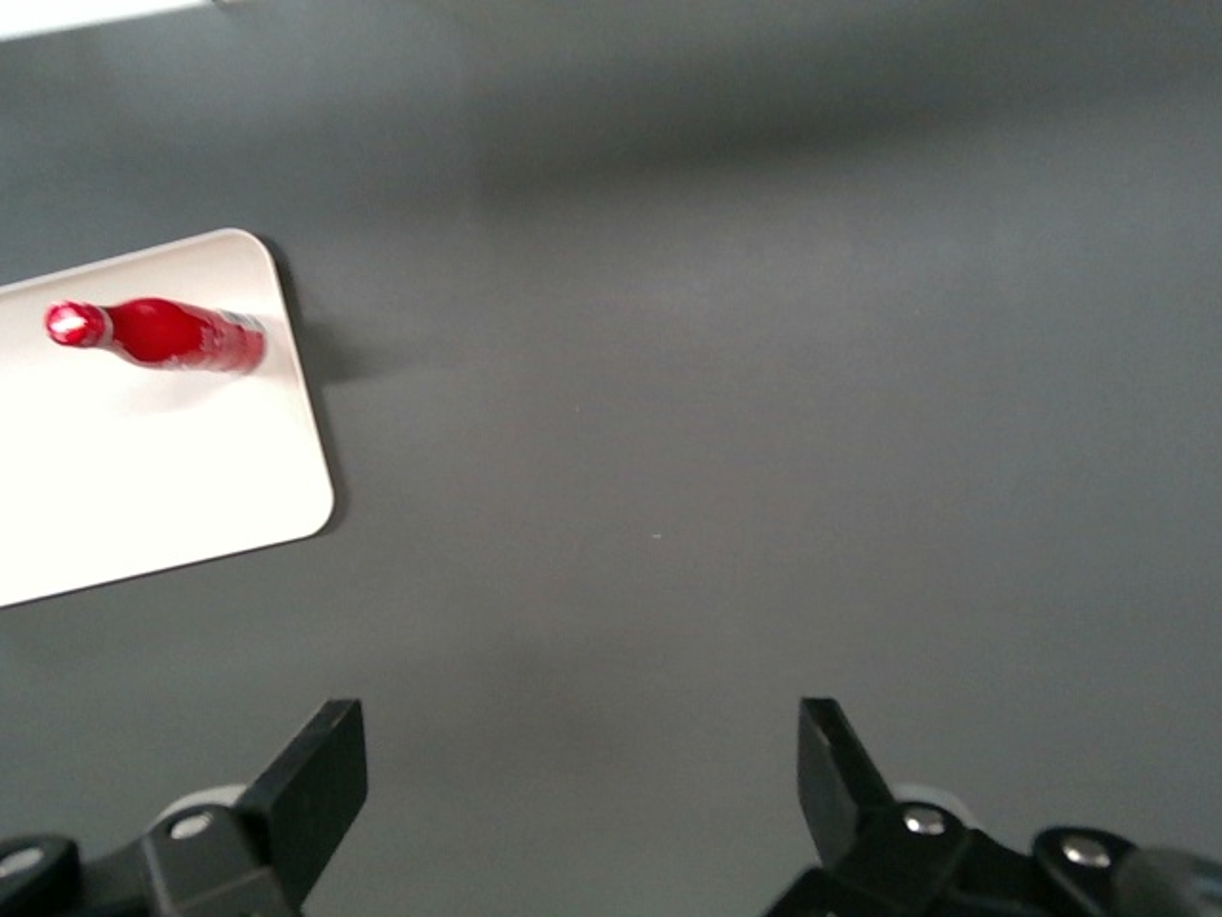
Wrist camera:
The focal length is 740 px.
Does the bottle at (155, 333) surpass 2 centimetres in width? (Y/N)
Y

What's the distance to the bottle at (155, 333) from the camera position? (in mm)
507 millimetres

